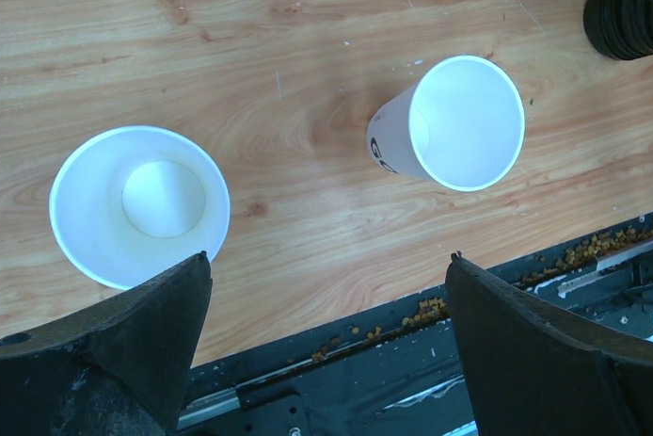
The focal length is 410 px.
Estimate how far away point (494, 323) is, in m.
0.104
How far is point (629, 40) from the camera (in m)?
0.397
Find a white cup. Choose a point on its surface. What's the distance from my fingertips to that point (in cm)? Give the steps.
Where the fingertips would meet: at (328, 261), depth ≈ 14.9 cm
White cup: at (140, 200), depth ≈ 31.1 cm
Forward = object depth - fingertip depth = 31.1 - 14.9 = 16.2 cm
Right of the fingertips ≈ -14.5 cm
Down from the fingertips ≈ -2.8 cm
Straight-line distance = sqrt(forward^2 + right^2 + down^2) = sqrt(16.2^2 + (-14.5)^2 + (-2.8)^2) = 21.9 cm
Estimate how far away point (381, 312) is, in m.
0.399
